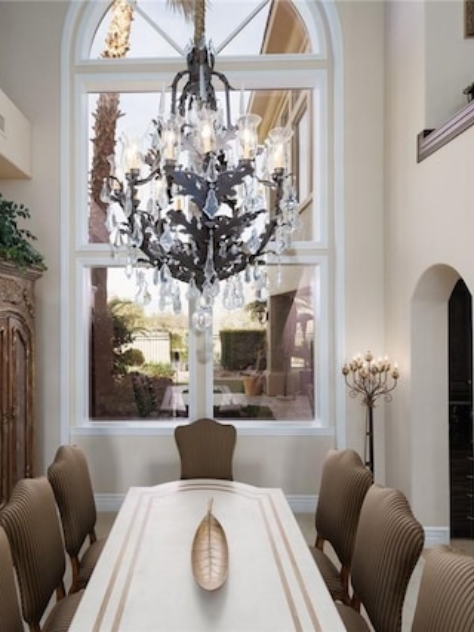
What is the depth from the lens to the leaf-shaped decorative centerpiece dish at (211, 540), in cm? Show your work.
Edges: (211, 499), (210, 592)
Real size parallel to the image plane: about 40.1 cm
Size in the image = sqrt((211 - 210)^2 + (592 - 499)^2) = 93 px
Focal length: about 470 px
Depth = focal length * real size / size in the image = 470 * 40.1 / 93 = 202.7 cm
